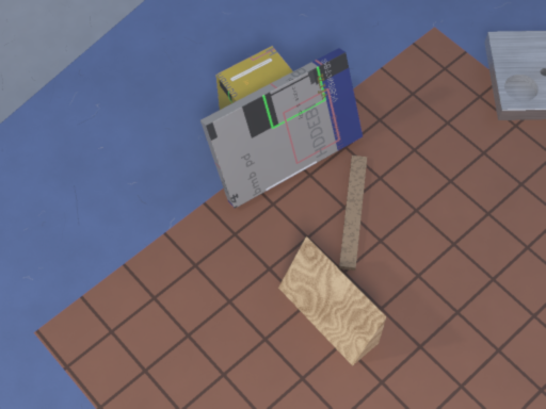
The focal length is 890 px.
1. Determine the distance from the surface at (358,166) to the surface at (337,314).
roughly 0.133 m
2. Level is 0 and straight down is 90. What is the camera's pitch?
roughly 61°
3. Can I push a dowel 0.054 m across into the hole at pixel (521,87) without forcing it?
no
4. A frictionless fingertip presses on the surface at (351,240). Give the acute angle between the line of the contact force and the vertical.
roughly 0°
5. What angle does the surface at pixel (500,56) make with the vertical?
roughly 90°
